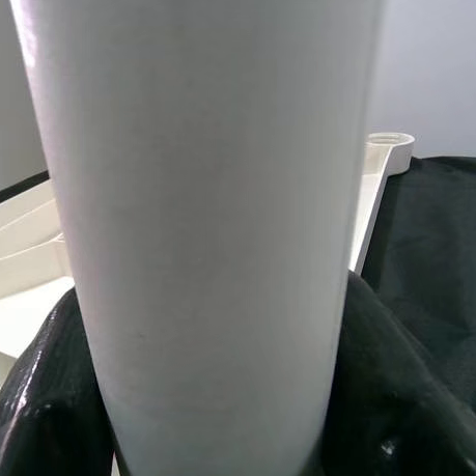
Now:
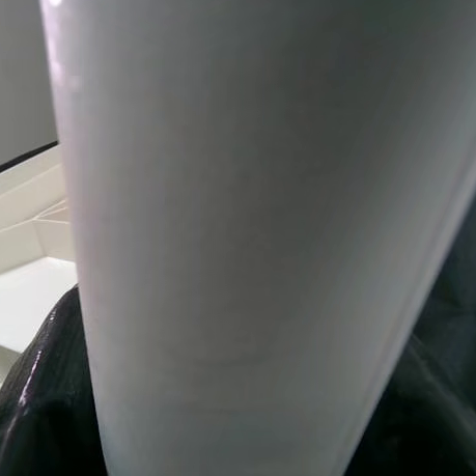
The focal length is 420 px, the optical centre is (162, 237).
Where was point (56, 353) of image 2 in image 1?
on the gripper
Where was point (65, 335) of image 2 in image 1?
on the gripper
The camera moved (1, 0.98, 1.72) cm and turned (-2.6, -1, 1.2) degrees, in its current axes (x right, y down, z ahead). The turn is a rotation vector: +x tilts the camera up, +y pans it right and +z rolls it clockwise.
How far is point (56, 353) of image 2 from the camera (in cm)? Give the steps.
Same point in image 1: it moves with the camera, so can't triangulate
Depth ≈ 6.3 cm
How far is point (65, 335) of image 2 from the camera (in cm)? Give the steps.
Same point in image 1: it moves with the camera, so can't triangulate
Depth ≈ 6.6 cm
